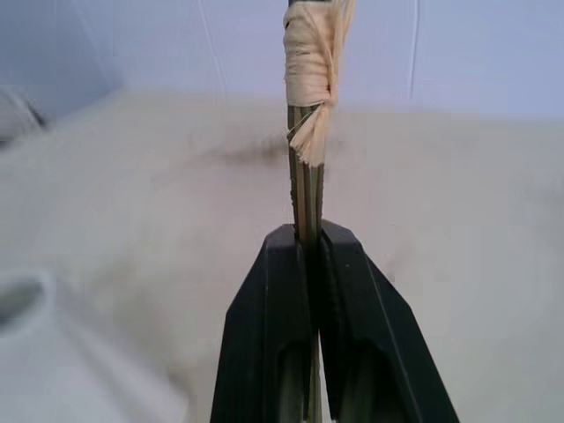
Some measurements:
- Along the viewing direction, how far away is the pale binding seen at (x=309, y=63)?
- 75 millimeters
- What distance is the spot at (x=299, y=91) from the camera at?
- 76 millimeters
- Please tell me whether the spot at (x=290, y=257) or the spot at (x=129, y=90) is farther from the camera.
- The spot at (x=129, y=90)
